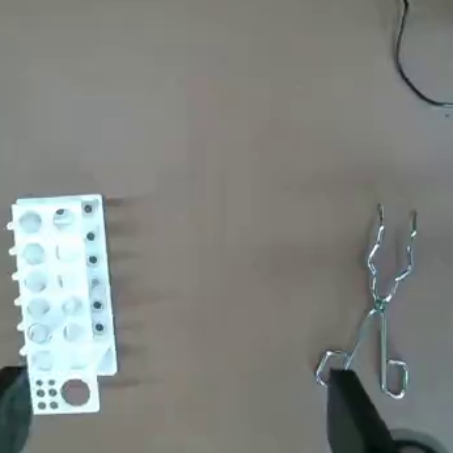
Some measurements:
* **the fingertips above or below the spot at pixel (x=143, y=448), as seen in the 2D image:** above
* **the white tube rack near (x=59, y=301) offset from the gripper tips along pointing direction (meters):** 0.350
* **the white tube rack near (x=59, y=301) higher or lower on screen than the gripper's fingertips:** higher
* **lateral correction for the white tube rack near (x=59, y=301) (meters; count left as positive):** 0.150
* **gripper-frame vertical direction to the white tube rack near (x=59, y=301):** down
